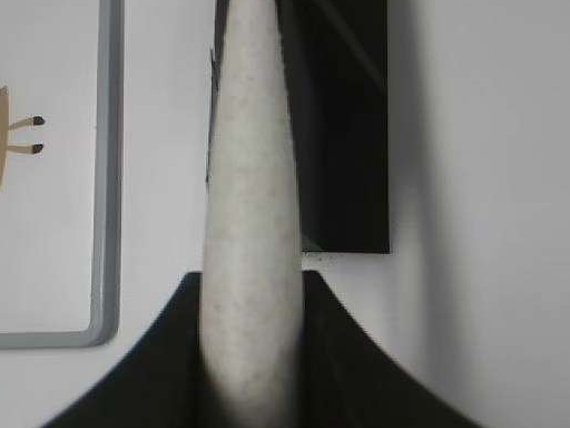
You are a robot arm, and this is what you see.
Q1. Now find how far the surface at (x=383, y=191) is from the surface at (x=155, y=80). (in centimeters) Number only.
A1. 13.4

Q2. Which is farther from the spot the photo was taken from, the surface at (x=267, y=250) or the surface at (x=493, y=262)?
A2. surface at (x=493, y=262)

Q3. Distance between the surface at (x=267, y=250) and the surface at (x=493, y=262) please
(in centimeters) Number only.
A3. 18.3

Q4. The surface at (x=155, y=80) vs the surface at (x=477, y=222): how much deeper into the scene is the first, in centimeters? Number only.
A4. 4.0

